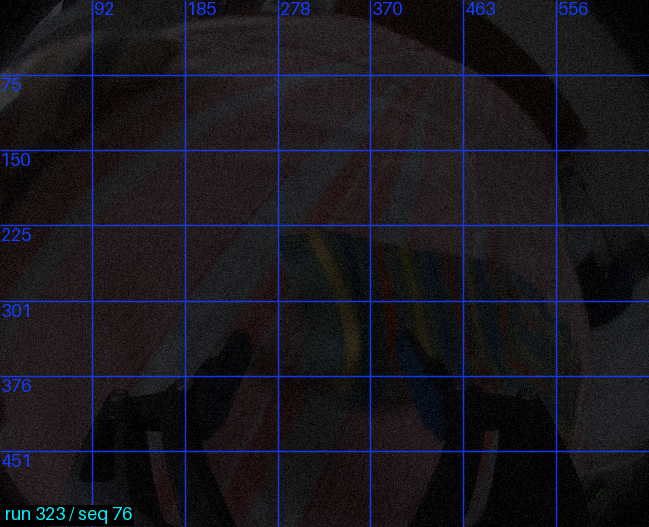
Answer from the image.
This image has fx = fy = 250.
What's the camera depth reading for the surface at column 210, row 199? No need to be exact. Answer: 14 centimetres
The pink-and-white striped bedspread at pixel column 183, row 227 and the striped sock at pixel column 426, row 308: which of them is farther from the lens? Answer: the striped sock
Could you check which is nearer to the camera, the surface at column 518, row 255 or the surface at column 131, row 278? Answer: the surface at column 131, row 278
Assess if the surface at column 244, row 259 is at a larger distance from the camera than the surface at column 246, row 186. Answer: no
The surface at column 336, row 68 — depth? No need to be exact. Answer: 33 centimetres
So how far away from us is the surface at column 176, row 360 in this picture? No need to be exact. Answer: 10 centimetres
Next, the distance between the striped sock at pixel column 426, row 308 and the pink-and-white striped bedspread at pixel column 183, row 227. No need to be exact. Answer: 17 centimetres
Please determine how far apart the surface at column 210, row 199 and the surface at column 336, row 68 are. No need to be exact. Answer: 36 centimetres
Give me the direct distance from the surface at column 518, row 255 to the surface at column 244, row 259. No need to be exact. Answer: 38 centimetres
